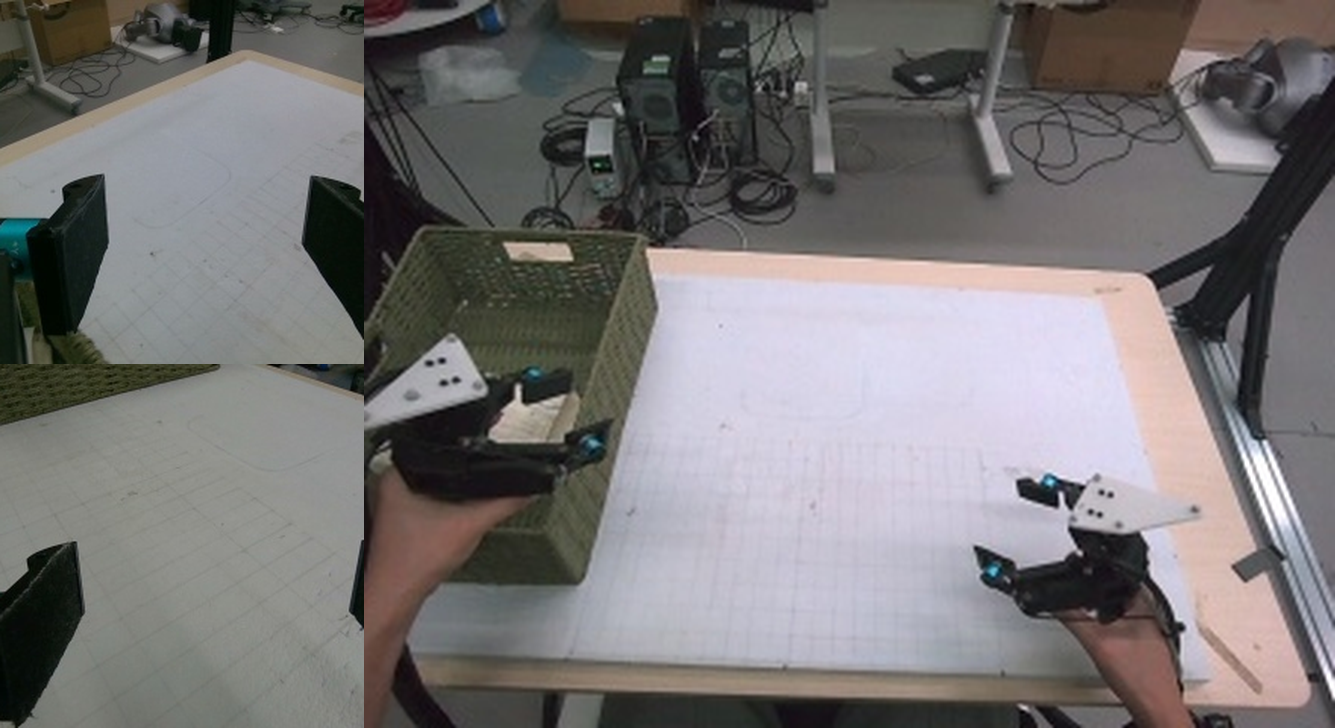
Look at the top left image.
How far away from the viewer does the white grid mat near (217,152) sit (cm)? No need to be exact. ~46 centimeters.
How far into the scene is the spot at (167,164), counting from the camera (cm)? No need to be exact. ~43 centimeters.
camera distance: the spot at (310,306) less than the spot at (50,254)? No.
Any idea how far the white grid mat near (217,152) is from the spot at (50,254) (cm)? No need to be exact. ~40 centimeters.
